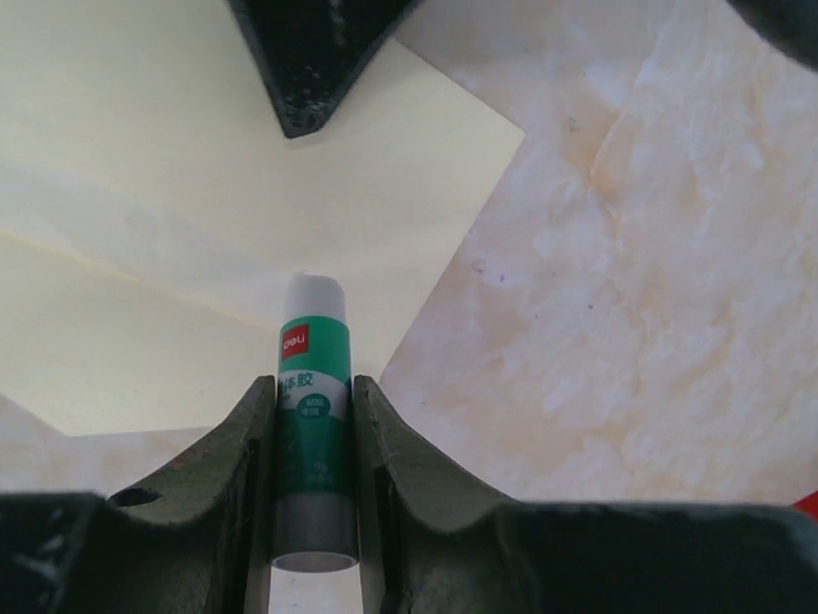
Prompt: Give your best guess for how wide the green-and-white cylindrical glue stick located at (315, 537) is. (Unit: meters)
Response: 0.014 meters

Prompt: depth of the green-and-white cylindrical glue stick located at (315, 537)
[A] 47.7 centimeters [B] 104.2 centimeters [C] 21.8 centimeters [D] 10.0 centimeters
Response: [D] 10.0 centimeters

